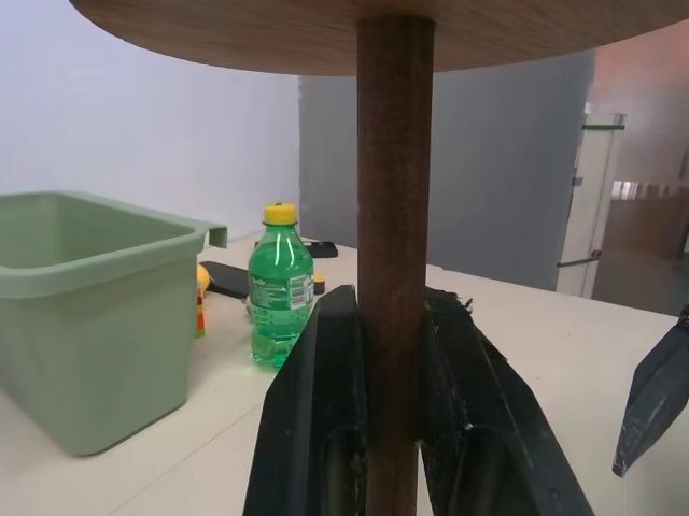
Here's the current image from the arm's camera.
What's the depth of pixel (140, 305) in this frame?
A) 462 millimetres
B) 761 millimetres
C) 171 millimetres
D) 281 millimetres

D

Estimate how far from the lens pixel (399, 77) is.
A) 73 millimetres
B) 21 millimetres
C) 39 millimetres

A

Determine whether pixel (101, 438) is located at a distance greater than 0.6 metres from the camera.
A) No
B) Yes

A

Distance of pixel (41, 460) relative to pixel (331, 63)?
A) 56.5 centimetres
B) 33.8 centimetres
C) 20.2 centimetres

B

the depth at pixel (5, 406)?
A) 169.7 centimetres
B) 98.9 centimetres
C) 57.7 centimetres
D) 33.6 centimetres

D

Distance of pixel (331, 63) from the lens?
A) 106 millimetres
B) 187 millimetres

A

